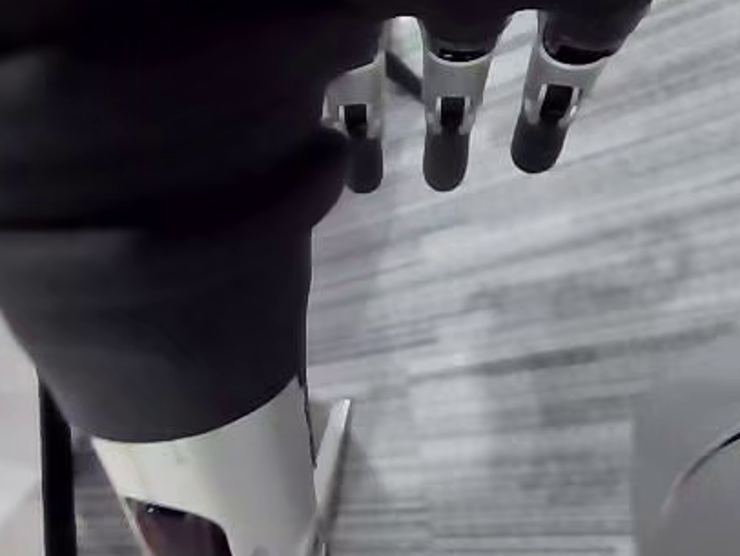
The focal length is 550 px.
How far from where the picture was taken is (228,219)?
53mm

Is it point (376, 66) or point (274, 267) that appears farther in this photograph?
point (376, 66)

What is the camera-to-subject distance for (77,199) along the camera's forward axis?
48 mm

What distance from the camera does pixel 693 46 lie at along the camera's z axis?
53.8cm

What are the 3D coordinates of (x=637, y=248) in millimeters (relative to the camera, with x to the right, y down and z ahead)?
(264, -29, 541)

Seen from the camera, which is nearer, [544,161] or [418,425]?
[544,161]

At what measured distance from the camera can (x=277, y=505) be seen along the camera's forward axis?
0.07m

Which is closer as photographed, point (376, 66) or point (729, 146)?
point (376, 66)

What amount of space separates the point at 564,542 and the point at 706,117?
43.8cm

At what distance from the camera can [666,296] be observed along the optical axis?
52.2cm

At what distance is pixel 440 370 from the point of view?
0.64 metres

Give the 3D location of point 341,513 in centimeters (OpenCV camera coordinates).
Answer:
(-3.6, 29.3, 67.4)

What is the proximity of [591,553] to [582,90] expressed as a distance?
0.53m

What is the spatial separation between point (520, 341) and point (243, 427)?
55.6 cm

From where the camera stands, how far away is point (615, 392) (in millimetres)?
535

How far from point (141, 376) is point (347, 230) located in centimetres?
67.3

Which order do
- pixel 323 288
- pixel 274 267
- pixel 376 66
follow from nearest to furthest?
1. pixel 274 267
2. pixel 376 66
3. pixel 323 288

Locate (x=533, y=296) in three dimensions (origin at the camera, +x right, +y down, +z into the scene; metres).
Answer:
(0.176, 0.019, 0.589)

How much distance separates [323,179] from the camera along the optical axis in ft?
0.20

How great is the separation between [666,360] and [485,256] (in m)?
0.21

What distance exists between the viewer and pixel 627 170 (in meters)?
0.56

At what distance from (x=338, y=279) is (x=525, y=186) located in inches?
10.45

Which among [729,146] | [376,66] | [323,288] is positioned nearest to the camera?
[376,66]
